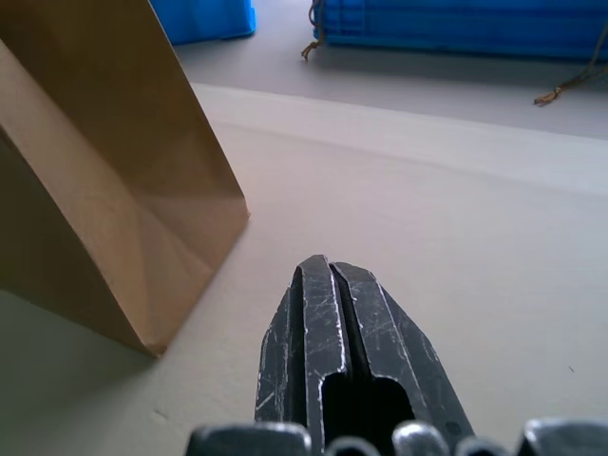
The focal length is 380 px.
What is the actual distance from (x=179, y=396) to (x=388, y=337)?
0.360 ft

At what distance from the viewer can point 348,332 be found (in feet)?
0.221

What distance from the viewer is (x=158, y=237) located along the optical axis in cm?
17.1

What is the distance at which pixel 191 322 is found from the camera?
167 mm

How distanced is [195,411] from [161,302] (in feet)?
0.158

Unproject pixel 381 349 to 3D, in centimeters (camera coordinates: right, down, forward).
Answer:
(1.4, 2.0, 6.3)

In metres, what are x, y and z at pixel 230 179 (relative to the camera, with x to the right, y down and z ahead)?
(-0.036, -0.026, 0.199)

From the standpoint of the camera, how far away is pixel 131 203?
0.530ft

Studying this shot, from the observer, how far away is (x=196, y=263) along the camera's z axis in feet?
0.603

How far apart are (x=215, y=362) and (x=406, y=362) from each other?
4.29 inches

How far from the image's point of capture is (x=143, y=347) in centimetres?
15.4

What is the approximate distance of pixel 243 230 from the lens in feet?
0.667

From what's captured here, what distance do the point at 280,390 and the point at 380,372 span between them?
0.62 inches

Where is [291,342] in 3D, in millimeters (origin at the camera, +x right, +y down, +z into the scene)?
(-1, 20, 65)

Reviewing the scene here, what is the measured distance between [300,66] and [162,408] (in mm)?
298

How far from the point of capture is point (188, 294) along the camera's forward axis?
17.6 centimetres

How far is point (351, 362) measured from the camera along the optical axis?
0.062m
